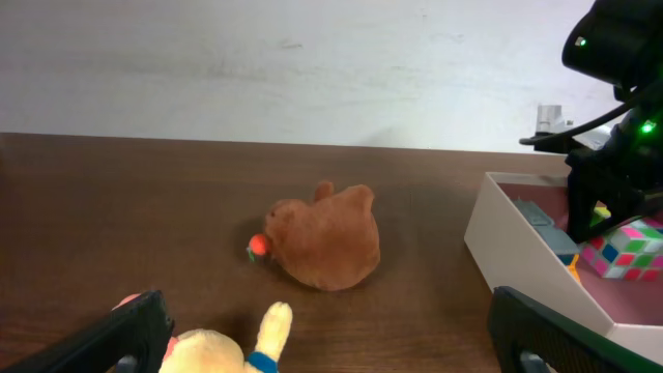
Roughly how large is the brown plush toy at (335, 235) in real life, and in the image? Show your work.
True span ≈ 11.0 cm
Edge pixels: (278, 202), (378, 260)
Apparent span = sqrt((378 - 278)^2 + (260 - 202)^2) = 116 px
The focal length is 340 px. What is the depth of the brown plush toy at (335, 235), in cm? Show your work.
Distance = focal length * true span / apparent span = 340 * 11.0 / 116 = 32.2 cm
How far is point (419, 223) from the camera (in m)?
0.431
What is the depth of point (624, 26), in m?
0.276
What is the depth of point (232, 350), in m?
0.209
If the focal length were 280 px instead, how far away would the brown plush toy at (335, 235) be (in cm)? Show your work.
Distance = focal length * true span / apparent span = 280 * 11.0 / 116 = 26.6 cm
